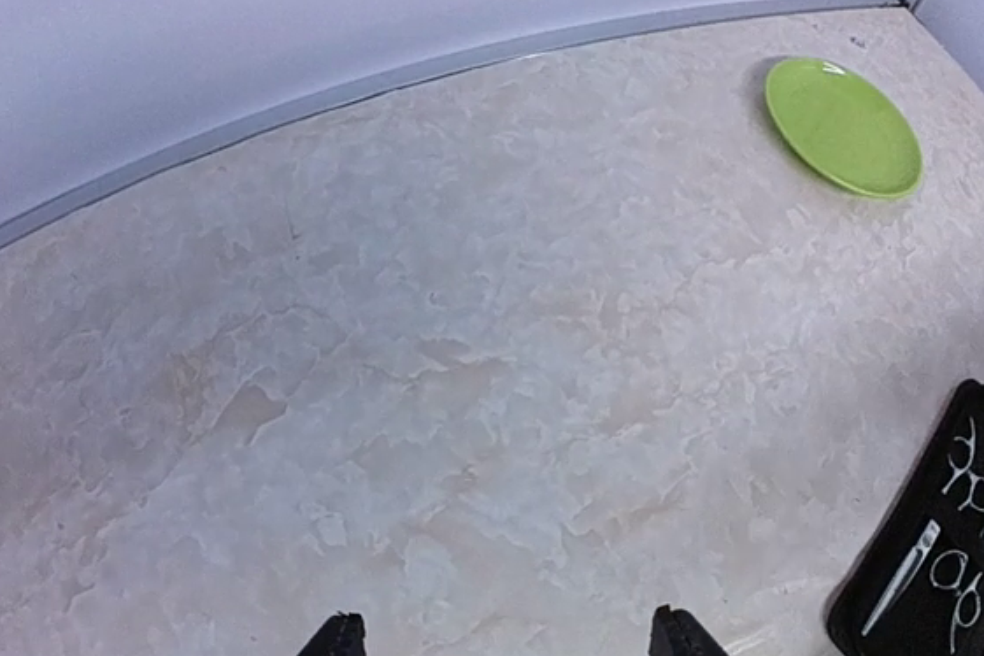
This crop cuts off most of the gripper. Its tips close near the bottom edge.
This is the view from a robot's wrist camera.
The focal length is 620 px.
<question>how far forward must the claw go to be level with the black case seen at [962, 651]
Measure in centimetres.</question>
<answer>Roughly 9.4 centimetres ahead of the tips.</answer>
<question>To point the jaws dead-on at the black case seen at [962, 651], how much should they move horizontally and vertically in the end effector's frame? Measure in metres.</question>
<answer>Shift 0.280 metres to the right and 0.204 metres down.</answer>
